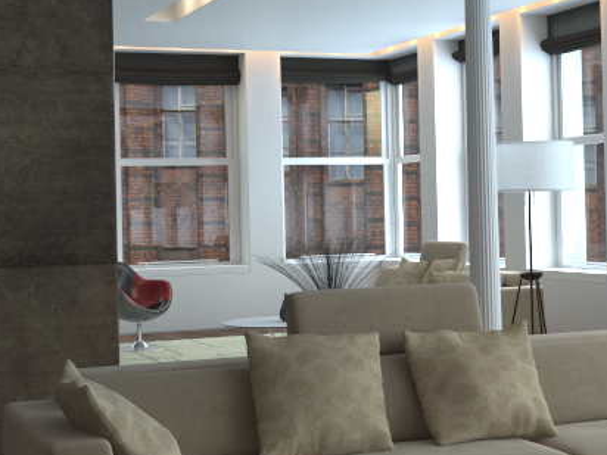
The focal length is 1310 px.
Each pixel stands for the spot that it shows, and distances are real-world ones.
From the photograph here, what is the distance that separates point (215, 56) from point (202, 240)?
2033mm

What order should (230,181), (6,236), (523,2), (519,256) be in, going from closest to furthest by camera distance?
1. (6,236)
2. (523,2)
3. (519,256)
4. (230,181)

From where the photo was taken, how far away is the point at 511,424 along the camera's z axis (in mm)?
4780

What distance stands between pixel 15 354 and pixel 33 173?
93 centimetres

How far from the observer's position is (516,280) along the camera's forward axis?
10.6 meters

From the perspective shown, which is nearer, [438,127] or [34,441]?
[34,441]

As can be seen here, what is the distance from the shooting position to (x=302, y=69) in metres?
14.8

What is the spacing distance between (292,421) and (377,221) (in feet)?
35.3

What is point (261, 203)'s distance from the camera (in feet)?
47.4

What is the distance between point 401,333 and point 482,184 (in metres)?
2.59

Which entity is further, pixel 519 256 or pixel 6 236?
pixel 519 256

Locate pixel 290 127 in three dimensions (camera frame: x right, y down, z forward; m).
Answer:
(-0.14, -1.14, 14.93)

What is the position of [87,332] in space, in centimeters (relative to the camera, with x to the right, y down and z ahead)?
(-112, 54, 700)

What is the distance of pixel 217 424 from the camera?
4.62 metres

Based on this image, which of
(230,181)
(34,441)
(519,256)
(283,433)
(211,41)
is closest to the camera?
(34,441)

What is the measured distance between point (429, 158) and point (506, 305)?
351 cm

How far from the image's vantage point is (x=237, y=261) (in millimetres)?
14697

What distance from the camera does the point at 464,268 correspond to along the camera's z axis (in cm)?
1153

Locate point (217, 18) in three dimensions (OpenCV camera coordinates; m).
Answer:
(-0.77, -1.88, 11.80)

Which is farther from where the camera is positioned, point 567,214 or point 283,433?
point 567,214

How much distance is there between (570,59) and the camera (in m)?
11.6

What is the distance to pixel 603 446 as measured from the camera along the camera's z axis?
4.59m

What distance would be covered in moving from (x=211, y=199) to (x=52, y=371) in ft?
25.4
